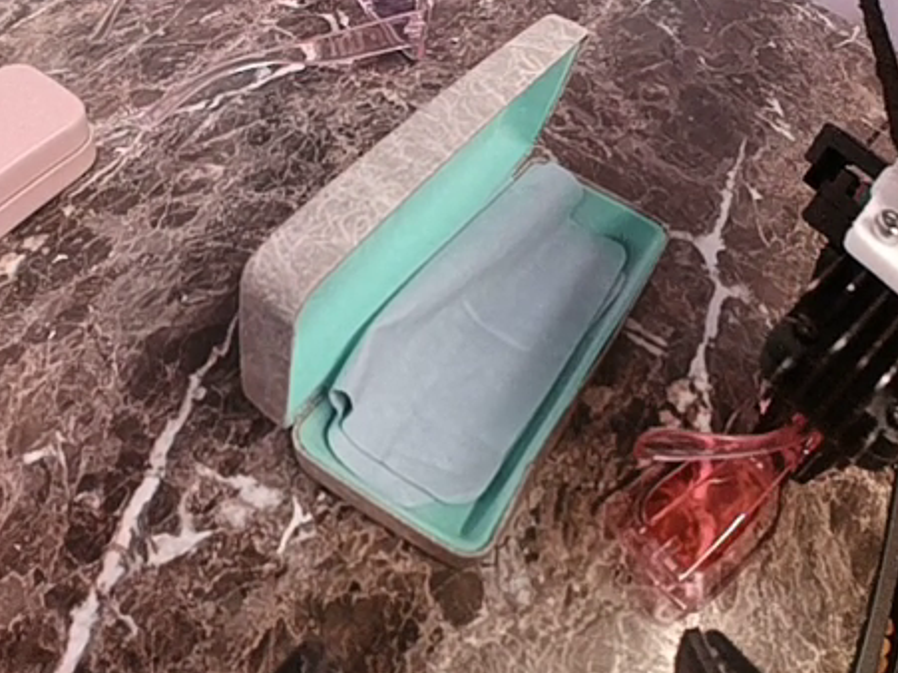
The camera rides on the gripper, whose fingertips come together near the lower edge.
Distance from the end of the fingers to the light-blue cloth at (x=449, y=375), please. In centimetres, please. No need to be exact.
13 cm.
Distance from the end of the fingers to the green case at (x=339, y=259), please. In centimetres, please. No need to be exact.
9 cm.
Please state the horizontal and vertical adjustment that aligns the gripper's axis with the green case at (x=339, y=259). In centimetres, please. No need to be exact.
Left 4 cm / up 4 cm.
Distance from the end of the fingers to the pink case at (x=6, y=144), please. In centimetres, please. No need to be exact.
25 cm.
